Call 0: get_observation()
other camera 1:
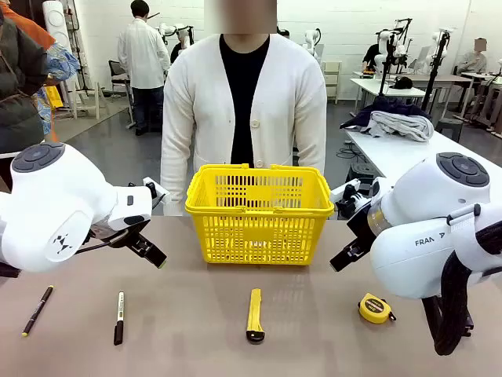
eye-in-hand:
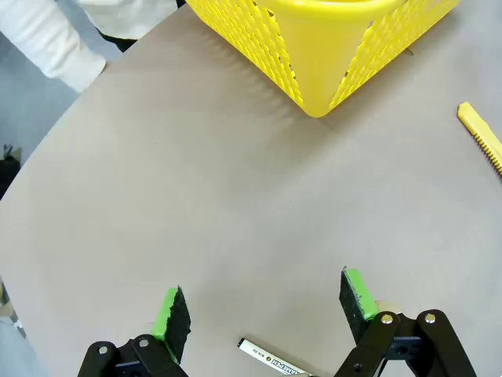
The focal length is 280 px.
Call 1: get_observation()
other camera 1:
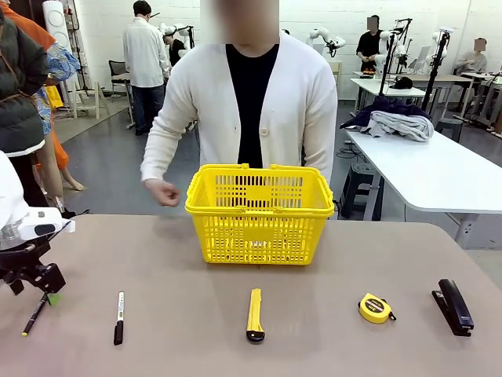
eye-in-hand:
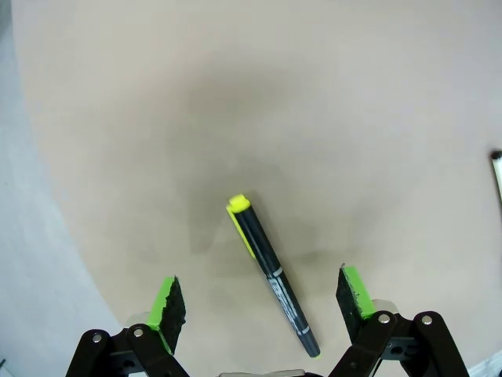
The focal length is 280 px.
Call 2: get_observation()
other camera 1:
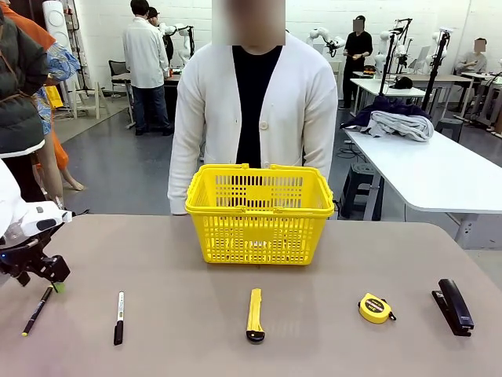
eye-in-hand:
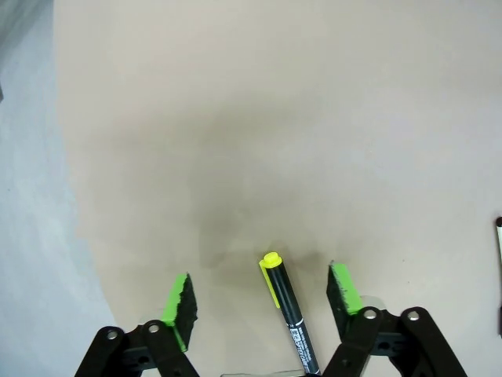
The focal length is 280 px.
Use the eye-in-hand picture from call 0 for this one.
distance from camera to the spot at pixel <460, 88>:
231mm
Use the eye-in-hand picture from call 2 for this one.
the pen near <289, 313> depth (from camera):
157mm
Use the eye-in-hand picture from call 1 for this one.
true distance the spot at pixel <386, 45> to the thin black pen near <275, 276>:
141mm
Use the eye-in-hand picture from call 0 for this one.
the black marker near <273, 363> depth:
229mm
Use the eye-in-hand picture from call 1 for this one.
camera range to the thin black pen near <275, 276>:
155mm
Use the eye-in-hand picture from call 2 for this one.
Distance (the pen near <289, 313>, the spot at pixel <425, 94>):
153mm
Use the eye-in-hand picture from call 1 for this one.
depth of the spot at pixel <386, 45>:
122mm
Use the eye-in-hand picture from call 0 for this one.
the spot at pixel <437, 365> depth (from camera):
68mm
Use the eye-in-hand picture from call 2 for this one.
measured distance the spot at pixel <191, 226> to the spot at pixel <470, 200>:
180mm
